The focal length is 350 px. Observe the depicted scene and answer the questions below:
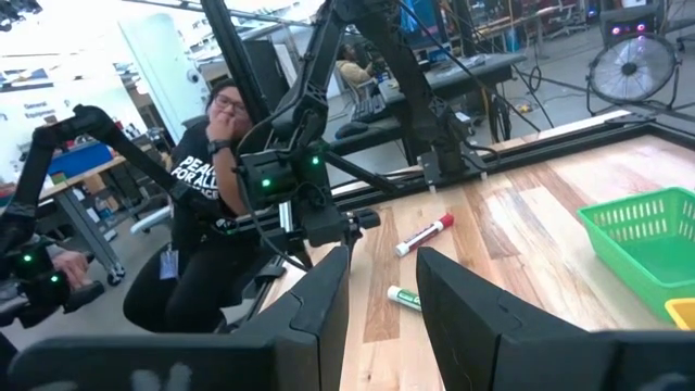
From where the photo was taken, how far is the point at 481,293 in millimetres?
73

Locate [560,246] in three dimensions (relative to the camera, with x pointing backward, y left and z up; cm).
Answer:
(-46.7, -28.4, -6.4)

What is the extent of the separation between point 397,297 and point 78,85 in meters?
4.953

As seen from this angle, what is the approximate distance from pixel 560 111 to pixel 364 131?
111.21 inches

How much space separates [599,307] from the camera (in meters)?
0.362

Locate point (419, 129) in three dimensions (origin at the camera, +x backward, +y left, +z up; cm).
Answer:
(-71.7, -14.5, 13.8)

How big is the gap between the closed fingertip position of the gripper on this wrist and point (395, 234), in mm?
543

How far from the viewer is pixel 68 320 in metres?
2.768

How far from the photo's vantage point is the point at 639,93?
2.875 meters

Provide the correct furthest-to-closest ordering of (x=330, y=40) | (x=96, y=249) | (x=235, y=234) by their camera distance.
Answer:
(x=96, y=249) → (x=235, y=234) → (x=330, y=40)

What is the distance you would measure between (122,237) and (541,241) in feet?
15.384

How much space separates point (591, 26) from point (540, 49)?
2.037 feet

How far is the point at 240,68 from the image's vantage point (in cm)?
70.4

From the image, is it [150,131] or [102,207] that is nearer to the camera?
[102,207]

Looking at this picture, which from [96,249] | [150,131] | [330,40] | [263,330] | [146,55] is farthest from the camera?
[150,131]

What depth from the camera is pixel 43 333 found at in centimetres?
270.5

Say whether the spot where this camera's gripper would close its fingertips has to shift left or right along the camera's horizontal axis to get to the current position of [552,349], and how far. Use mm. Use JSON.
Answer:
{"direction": "right", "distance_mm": 16}

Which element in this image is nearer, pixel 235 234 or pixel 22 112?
pixel 235 234

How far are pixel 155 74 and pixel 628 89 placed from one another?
14.464ft

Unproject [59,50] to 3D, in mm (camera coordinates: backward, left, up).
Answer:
(-3849, 3193, 1626)

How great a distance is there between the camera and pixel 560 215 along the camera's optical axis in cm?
52.6

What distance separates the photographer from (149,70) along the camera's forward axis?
11.735 feet

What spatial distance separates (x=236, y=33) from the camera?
0.680 meters

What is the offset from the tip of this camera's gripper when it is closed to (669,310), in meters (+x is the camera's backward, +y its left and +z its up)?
(-0.165, -0.241, -0.069)

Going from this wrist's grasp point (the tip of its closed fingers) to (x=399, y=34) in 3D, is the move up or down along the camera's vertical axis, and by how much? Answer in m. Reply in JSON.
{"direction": "up", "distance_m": 0.302}

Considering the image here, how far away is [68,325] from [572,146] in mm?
3476

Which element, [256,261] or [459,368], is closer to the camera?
[459,368]
